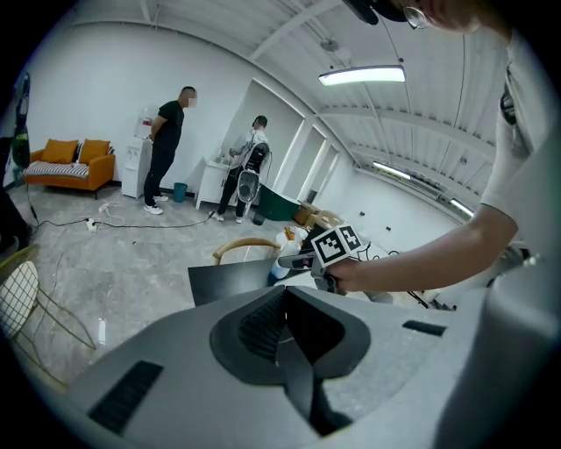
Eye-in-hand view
What's the distance from my viewpoint to the point at <221, 201>? In m, please. Format: JSON
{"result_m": 1.83}
What's the distance from my viewpoint to the point at <367, 274>? In m, please. Format: JSON
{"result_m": 0.23}
What's the distance from my viewpoint to the point at <373, 189>? In m, please. Format: JSON
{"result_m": 4.15}
What's the distance from my viewpoint to the point at <348, 146>? In m, please. Format: JSON
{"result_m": 3.46}
What's the distance from my viewpoint to the point at <358, 176>? In m, please. Format: JSON
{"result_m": 4.54}
